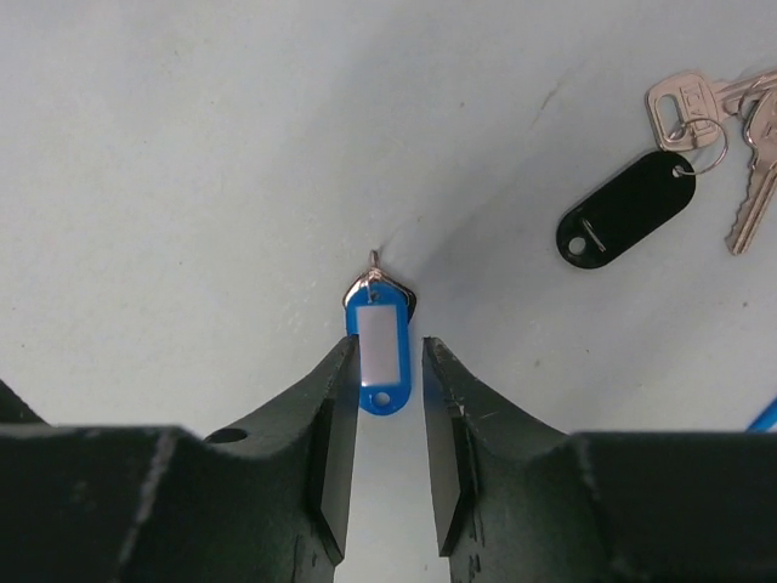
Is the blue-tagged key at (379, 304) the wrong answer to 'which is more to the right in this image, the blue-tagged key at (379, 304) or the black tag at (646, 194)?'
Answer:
Yes.
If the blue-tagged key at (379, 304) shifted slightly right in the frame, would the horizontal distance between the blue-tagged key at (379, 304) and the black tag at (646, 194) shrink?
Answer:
Yes.
